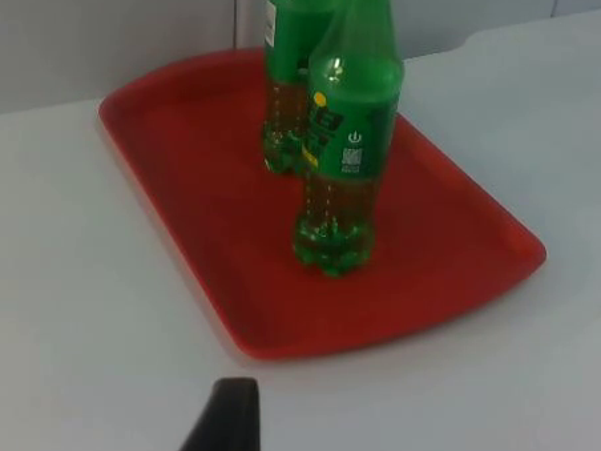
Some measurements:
Query: I'd like to know the distance between the tray located at (188, 169) and the spot at pixel (418, 399). Tell me briefly.
Result: About 28.4 centimeters apart.
Query: I'd like to know the distance between the spot at pixel (170, 172) and the spot at pixel (111, 11). Tell me briefly.
Result: About 16.1 centimeters apart.
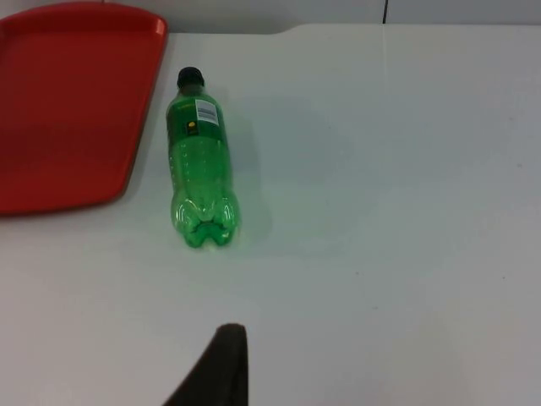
Query: I'd like to know the distance between the spot at pixel (444, 41) and the tray located at (68, 101). Tell me briefly.
Result: About 48.5 centimeters apart.
Query: I'd like to know the distance between the spot at pixel (538, 114) and the spot at pixel (213, 175). Tell me briefly.
Result: About 37.7 centimeters apart.
